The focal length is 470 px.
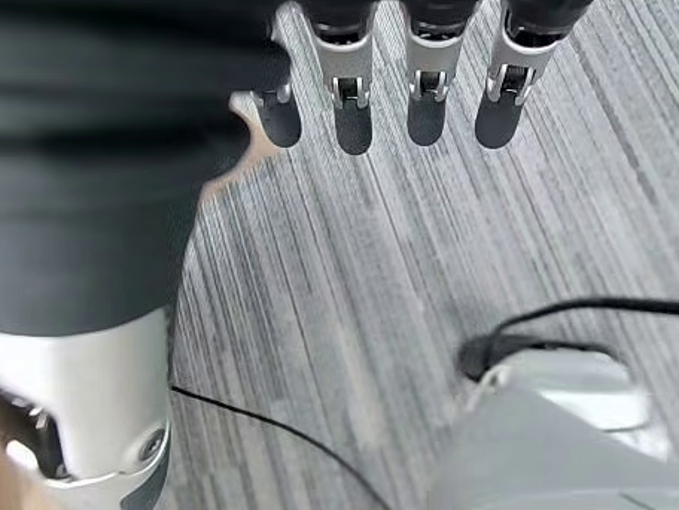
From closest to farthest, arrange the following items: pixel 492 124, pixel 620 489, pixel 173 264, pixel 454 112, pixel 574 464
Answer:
pixel 173 264 < pixel 492 124 < pixel 620 489 < pixel 574 464 < pixel 454 112

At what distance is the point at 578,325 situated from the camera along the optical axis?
592 millimetres

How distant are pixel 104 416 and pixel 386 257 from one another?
0.61 meters

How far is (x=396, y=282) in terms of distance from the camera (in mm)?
663

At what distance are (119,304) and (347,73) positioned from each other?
0.355 ft

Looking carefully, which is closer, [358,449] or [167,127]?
[167,127]

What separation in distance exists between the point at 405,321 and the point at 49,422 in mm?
602

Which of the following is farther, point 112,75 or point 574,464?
point 574,464

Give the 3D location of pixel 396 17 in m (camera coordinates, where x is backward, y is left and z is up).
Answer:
(-0.738, -0.088, 0.373)

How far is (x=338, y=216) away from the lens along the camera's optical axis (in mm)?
706

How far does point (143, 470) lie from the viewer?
9.0 cm

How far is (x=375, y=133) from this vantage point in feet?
2.33

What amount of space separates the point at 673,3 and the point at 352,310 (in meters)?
0.60

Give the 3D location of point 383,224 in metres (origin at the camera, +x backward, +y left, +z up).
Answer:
(-0.684, -0.062, 0.045)

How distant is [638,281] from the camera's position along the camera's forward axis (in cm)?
58.4

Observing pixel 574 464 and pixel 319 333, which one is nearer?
pixel 574 464

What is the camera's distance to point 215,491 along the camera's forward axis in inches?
26.80

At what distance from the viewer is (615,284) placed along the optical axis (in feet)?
1.94

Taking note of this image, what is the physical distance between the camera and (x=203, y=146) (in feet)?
0.20

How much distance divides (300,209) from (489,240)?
282 mm

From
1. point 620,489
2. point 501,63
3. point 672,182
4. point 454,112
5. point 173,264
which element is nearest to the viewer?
point 173,264

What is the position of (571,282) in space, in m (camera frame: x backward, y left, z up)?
(-0.603, -0.292, -0.034)
